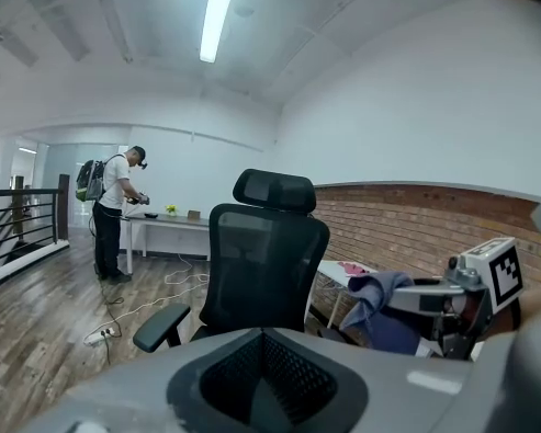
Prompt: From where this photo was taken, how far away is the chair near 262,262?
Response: Roughly 653 mm.

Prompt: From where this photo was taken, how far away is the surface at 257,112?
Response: Roughly 2830 mm.

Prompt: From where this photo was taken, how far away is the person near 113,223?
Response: Roughly 1311 mm.

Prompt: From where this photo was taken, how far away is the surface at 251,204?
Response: Roughly 725 mm.

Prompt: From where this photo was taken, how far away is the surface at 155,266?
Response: Roughly 1974 mm.

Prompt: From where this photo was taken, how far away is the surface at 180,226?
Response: Roughly 1822 mm.

